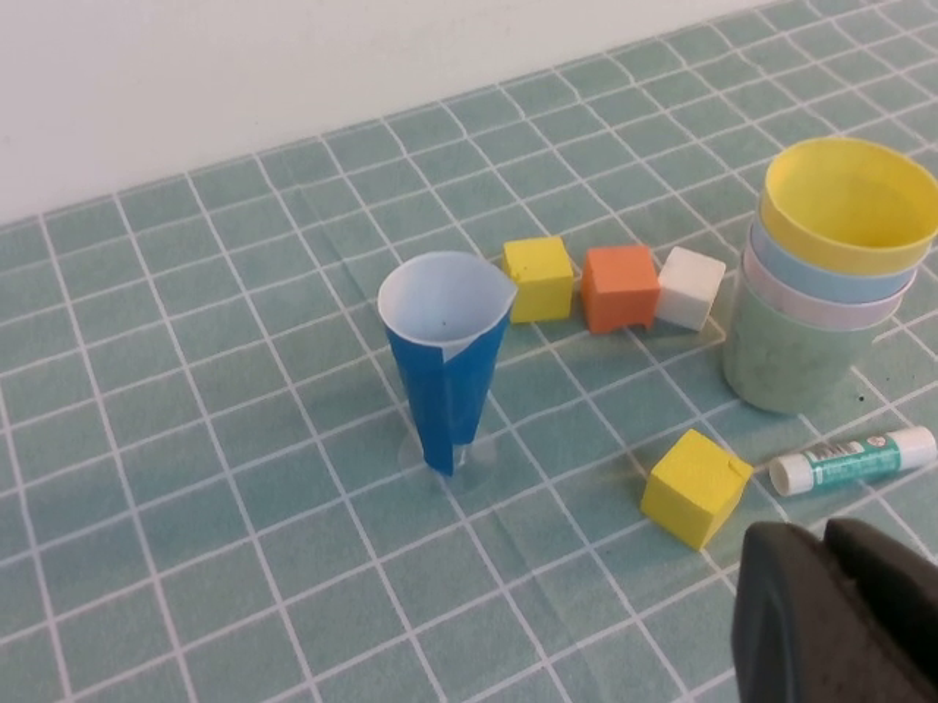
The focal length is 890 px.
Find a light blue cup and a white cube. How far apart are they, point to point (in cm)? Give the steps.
Light blue cup: at (818, 276), depth: about 39.0 cm
White cube: at (689, 287), depth: about 50.4 cm
Offset in the image plane: about 2.8 cm
Depth offset = 50.4 - 39.0 = 11.4 cm
Straight-line distance = sqrt(offset in the image plane^2 + depth offset^2) = sqrt(2.8^2 + 11.4^2) = 11.7 cm
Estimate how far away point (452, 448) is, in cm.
42.9
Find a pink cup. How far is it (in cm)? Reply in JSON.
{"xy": [809, 306], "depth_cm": 40.3}
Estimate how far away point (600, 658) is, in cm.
39.7
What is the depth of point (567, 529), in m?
0.437
